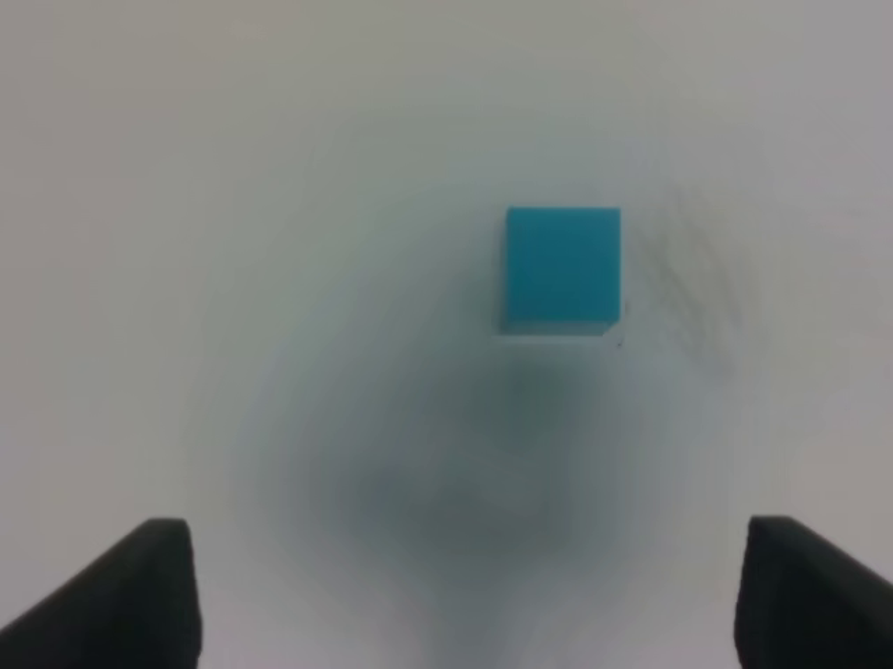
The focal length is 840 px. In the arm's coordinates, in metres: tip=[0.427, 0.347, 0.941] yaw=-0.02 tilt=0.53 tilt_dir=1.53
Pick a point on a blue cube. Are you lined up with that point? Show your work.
Blue cube: at (563, 251)
Spot straight below the gripper: (456, 484)
Offset right in the image: about 0.037 m
Offset up in the image: about 0.082 m
Image right, in the arm's axes = (cos(yaw), sin(yaw)) = (cos(-0.02), sin(-0.02)) = (1.000, -0.020)
Image up, in the arm's axes = (-sin(yaw), cos(yaw)) = (0.020, 1.000)
Move = offset right * image right + offset up * image up = 0.037 * (1.000, -0.020) + 0.082 * (0.020, 1.000) = (0.039, 0.081) m
Target = tip + move = (0.427, 0.347) + (0.039, 0.081) = (0.466, 0.428) m
Distance to move = sqrt(0.039^2 + 0.081^2) = 0.090 m
Lined up (within 0.02 m)? 0.090 >= 0.02, so no
